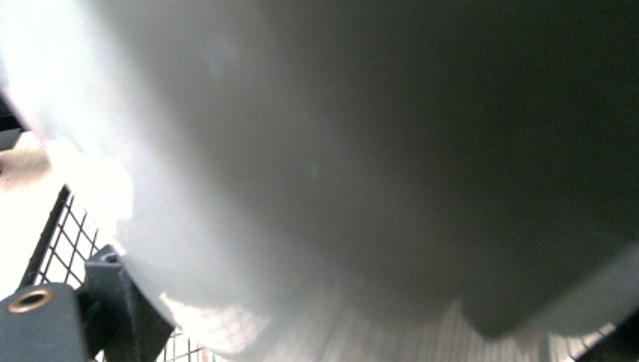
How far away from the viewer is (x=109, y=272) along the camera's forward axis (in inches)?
2.59

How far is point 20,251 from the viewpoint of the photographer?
254mm

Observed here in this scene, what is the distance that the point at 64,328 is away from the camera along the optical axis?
5.5 centimetres

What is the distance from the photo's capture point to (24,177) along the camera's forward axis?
327 mm

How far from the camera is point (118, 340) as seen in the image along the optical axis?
0.224 ft

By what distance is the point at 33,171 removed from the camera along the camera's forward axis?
333 millimetres

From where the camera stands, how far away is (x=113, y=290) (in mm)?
66

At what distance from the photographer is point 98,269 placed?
0.216 ft
